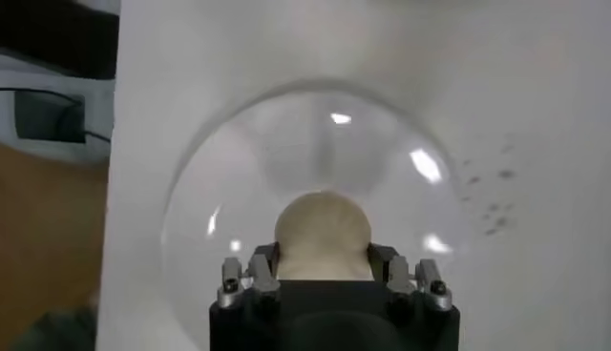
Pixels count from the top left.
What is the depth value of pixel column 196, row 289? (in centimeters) approx. 33 cm
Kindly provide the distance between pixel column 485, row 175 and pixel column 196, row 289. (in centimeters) approx. 35 cm
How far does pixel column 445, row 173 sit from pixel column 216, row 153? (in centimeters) approx. 26 cm
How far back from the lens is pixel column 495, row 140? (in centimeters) approx. 37 cm
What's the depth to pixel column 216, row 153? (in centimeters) approx. 32 cm
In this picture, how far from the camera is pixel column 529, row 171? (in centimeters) approx. 37 cm
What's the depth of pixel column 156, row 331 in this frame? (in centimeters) approx. 33 cm
